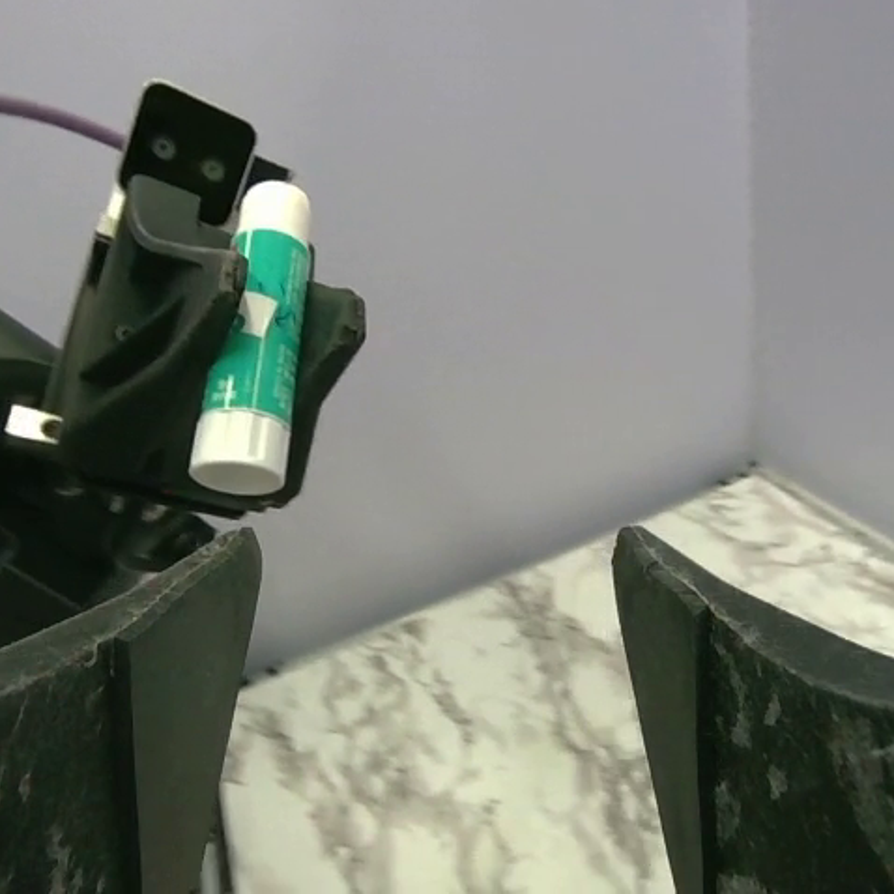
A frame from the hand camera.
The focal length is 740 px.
Estimate the small white cap @ (242,446)'s real width, not how big it looks in the image. (Unit: centimetres)
Answer: 2.0
Tell me the distance between the camera and the small white cap @ (242,446). (Unit: centimetres)
Answer: 15.4
